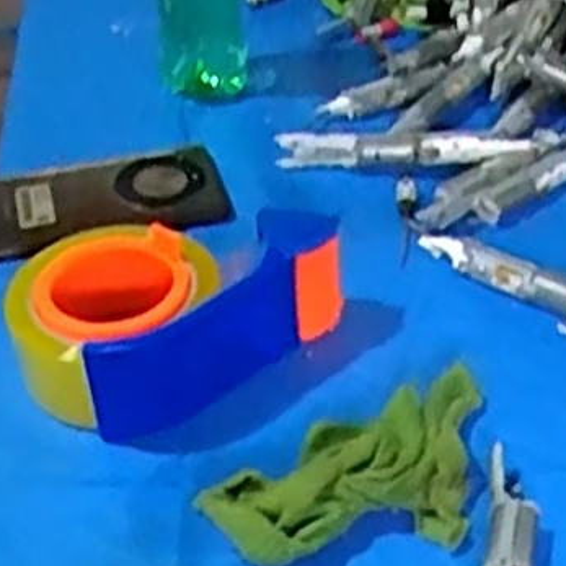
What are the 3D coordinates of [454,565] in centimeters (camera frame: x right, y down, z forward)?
(7.3, 12.0, 45.8)

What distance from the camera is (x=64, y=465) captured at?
19.62 inches

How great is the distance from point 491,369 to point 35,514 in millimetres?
229

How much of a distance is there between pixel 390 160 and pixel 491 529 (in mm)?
275

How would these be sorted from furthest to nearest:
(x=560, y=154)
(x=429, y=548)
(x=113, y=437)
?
1. (x=560, y=154)
2. (x=113, y=437)
3. (x=429, y=548)

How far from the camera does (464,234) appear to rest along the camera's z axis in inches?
24.78

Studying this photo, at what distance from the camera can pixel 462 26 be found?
76.6 centimetres

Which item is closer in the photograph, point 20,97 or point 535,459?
point 535,459

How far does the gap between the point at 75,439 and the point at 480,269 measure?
233 mm

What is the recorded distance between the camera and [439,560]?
0.46 m

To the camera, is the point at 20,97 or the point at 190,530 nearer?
the point at 190,530

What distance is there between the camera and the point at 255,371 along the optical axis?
540 mm

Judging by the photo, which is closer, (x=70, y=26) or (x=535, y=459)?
(x=535, y=459)

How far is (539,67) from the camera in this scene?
0.71 m

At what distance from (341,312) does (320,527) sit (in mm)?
147

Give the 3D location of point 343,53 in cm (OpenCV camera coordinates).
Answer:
(4.4, -16.8, 79.5)

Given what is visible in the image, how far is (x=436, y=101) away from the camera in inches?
28.05

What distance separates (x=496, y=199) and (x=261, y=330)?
0.614 ft

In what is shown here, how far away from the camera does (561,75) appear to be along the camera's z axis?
699 mm

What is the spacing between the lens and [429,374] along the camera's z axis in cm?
52.7

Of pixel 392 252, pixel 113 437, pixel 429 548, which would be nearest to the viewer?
pixel 429 548

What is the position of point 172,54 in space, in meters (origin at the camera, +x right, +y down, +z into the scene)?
(-0.076, -0.156, 0.745)
